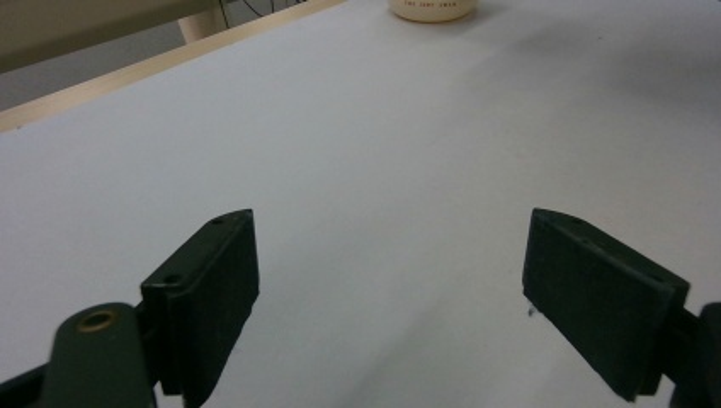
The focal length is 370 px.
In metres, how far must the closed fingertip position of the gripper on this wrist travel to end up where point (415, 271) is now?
0.081

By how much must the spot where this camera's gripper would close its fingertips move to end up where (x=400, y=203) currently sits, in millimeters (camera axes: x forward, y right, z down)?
(107, 14, -8)

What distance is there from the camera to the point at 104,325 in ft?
0.201

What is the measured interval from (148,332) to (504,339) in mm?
144

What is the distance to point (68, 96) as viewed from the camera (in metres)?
0.372

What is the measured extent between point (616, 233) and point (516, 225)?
0.052m

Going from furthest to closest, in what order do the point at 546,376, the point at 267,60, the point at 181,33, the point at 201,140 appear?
the point at 181,33, the point at 267,60, the point at 201,140, the point at 546,376

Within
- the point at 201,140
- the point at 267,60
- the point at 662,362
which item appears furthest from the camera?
the point at 267,60

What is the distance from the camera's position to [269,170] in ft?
0.809

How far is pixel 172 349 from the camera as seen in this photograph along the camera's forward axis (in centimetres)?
6.7

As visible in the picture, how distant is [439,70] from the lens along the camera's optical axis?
331 millimetres

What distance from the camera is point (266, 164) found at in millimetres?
252

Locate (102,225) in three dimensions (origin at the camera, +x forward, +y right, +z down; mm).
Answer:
(220, -155, 13)

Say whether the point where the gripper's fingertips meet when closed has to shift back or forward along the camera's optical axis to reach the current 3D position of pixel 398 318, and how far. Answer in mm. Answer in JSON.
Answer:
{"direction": "forward", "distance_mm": 57}

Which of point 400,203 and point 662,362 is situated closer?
point 662,362

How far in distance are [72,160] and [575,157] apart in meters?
0.351

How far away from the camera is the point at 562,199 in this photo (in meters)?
0.216

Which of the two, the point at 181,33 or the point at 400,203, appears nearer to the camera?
the point at 400,203

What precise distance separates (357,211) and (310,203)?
0.030 meters

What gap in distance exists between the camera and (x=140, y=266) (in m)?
0.198

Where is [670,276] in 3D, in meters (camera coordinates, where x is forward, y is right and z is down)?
(0.066, 0.056, 0.013)

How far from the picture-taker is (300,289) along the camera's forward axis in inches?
7.22

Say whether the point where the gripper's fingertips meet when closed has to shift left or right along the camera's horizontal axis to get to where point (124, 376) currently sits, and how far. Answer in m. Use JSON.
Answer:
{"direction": "left", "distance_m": 0.042}

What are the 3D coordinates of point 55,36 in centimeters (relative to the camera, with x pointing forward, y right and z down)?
(123.9, -103.2, -56.8)

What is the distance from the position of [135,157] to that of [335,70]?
182mm

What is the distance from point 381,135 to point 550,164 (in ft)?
0.375
